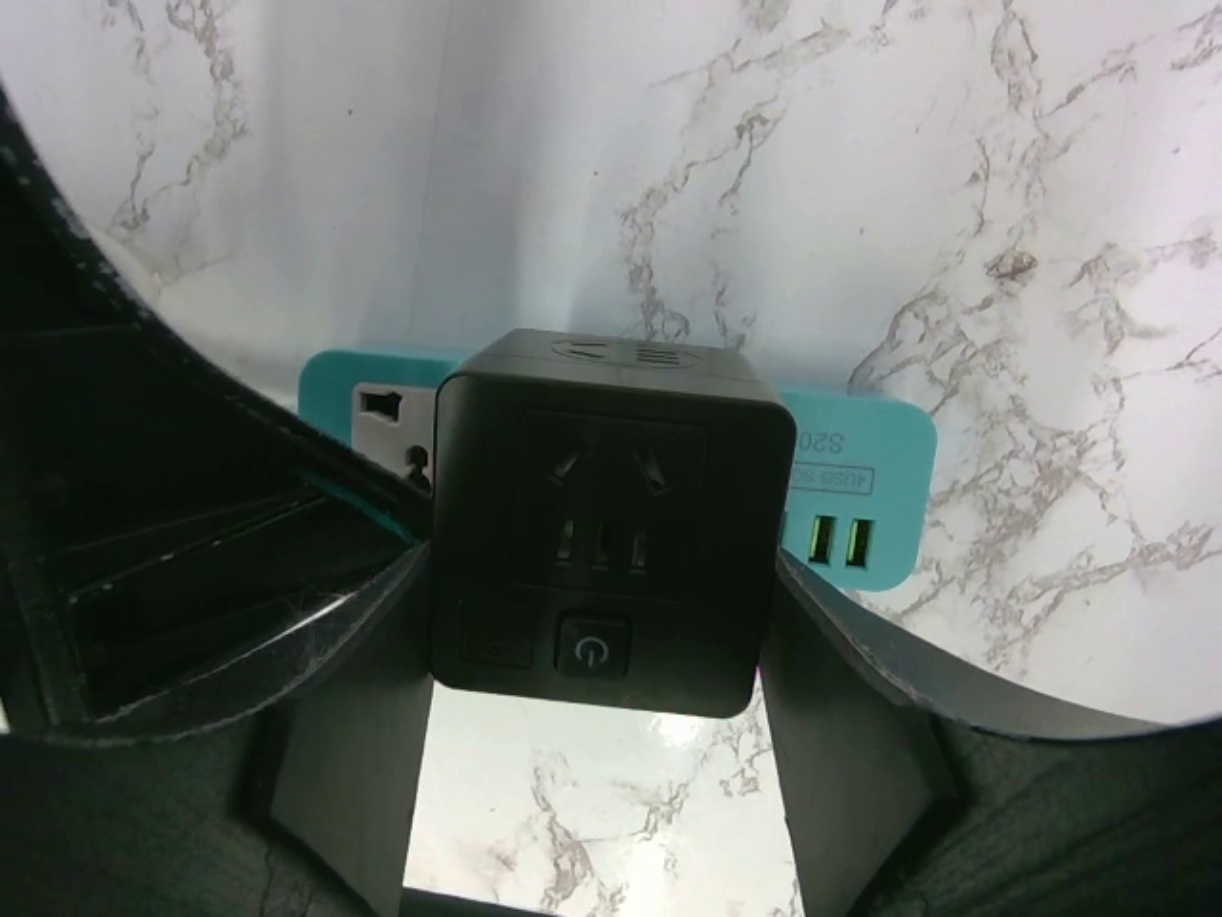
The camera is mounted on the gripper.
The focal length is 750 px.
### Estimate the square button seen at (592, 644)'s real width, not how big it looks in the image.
approximately 12 mm

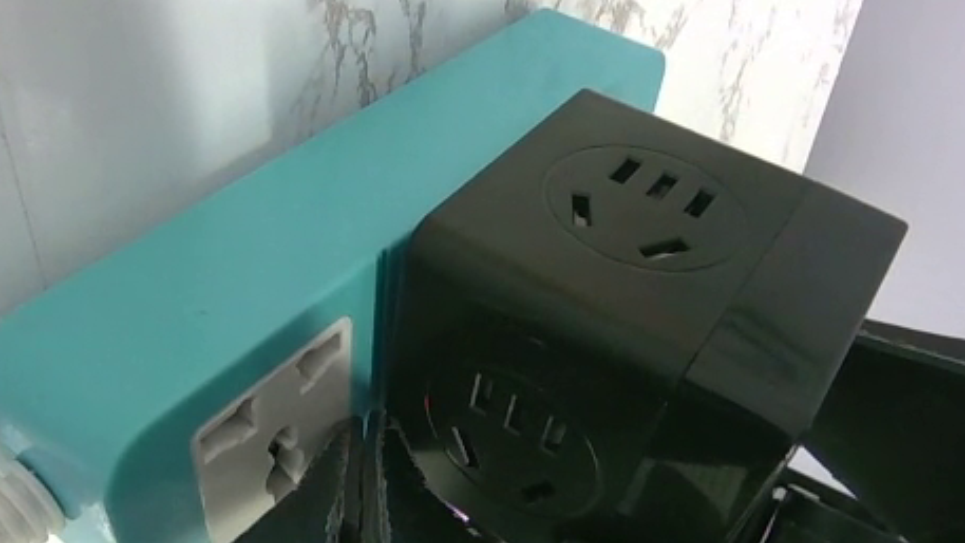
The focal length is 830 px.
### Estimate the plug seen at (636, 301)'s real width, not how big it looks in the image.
approximately 61 mm

